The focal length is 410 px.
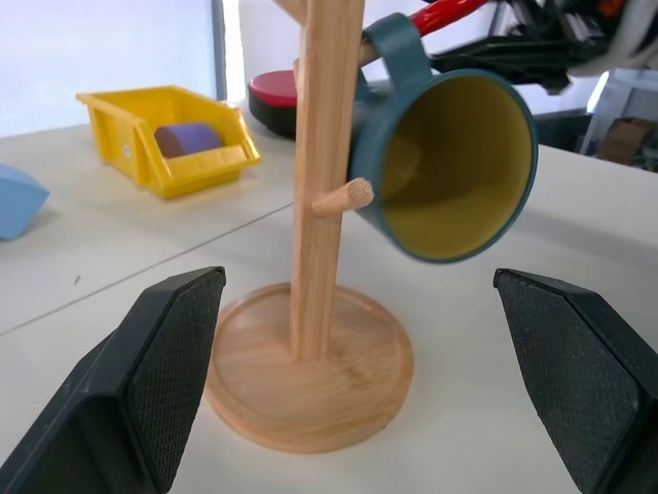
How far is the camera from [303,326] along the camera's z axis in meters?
0.227

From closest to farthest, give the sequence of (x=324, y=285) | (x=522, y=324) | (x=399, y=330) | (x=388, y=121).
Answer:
(x=522, y=324) → (x=388, y=121) → (x=324, y=285) → (x=399, y=330)

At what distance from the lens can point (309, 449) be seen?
0.676 feet

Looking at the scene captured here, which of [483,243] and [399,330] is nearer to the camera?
[483,243]

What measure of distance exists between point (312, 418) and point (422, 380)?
0.244 ft

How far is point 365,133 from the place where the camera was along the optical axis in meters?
0.176

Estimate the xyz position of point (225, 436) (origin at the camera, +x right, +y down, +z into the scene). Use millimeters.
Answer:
(-54, 98, 209)

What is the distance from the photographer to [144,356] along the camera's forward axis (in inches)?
2.44

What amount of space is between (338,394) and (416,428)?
0.046 metres

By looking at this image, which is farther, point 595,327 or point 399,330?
point 399,330

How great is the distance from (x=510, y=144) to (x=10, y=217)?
0.372 m

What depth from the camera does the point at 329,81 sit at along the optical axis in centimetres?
16.1

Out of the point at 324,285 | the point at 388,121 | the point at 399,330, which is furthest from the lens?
the point at 399,330

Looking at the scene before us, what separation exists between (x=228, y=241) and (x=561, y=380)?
32.7 centimetres

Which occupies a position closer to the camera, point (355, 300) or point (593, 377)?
point (593, 377)

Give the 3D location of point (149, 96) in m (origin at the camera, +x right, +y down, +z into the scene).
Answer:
(-0.224, -0.191, 0.502)

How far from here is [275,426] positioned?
0.210m

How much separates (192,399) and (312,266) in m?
0.129

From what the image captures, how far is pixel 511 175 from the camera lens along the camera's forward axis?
0.624 ft

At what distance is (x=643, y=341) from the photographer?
0.065 metres

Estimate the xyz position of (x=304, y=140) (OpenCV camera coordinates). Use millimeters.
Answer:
(-10, -46, 172)

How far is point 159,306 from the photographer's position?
72 millimetres

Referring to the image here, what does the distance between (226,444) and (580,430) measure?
0.594 ft
